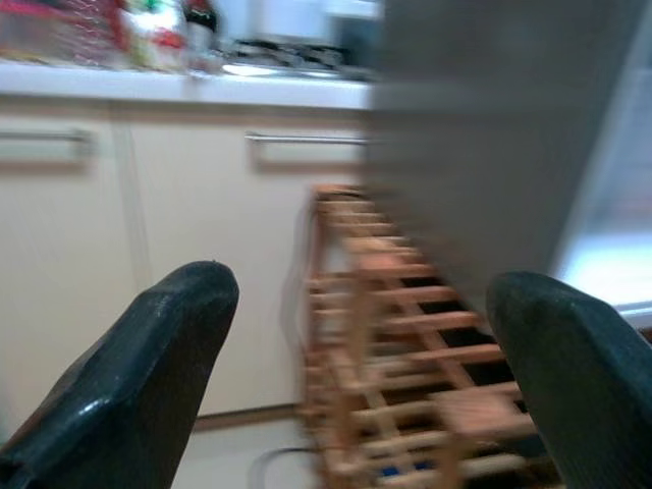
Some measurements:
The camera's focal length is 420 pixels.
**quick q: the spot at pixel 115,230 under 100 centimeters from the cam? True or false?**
True.

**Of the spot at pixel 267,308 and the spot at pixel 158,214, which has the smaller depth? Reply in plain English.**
The spot at pixel 158,214 is closest.

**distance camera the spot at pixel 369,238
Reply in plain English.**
I'd say 52.2 centimeters.

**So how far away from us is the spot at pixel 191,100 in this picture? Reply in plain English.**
I'd say 57.8 centimeters.

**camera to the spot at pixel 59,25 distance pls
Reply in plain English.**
It's roughly 55.3 centimeters from the lens.

